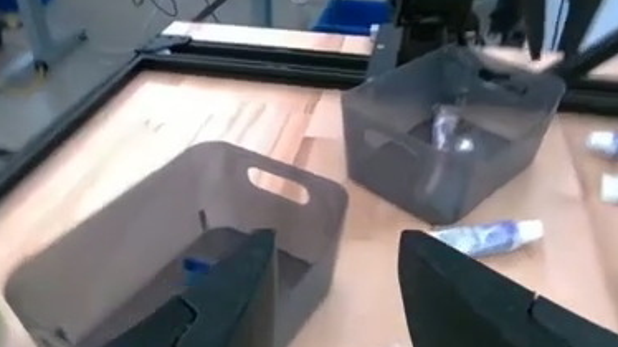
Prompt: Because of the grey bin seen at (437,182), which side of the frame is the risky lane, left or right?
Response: right

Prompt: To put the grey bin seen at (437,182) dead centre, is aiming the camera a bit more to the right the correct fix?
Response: yes

